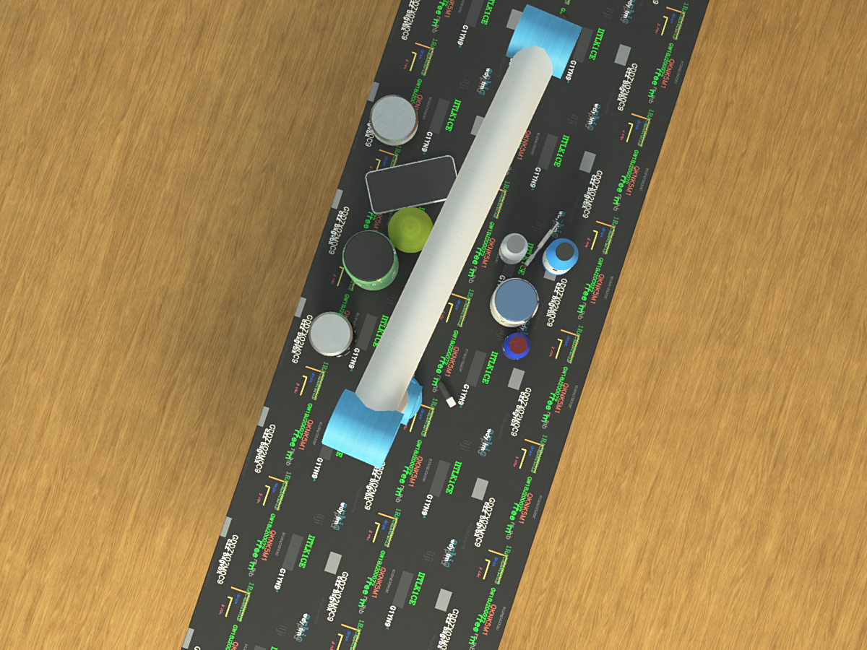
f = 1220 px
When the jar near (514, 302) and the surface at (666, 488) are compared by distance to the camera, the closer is the jar near (514, 302).
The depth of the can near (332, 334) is 2.03 metres.
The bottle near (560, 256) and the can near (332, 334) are 0.40 metres apart.
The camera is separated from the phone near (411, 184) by 2.15 metres.
